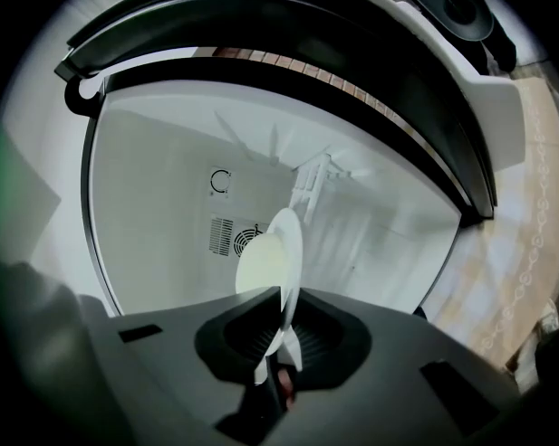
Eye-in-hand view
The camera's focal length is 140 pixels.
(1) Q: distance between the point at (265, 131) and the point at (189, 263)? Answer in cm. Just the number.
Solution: 35
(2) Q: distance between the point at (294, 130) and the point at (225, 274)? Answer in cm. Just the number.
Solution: 34
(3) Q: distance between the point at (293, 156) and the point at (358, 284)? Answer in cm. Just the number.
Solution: 32
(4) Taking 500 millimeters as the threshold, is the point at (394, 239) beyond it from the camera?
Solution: no
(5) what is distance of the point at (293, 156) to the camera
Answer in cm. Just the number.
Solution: 14
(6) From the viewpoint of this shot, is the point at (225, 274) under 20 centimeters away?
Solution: no
